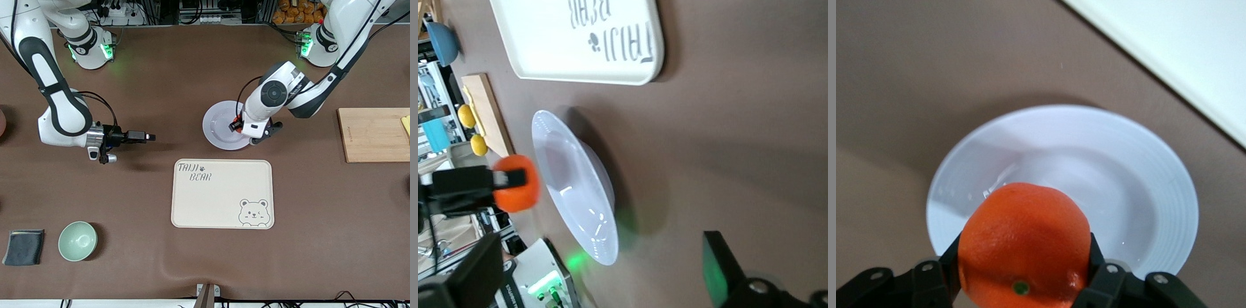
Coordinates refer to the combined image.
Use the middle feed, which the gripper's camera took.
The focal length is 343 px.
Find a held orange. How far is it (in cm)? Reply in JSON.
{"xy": [522, 200], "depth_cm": 45.4}
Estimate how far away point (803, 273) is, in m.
0.22
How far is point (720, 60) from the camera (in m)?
0.21
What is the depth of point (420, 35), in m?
1.12
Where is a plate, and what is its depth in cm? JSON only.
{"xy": [575, 187], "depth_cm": 51.2}
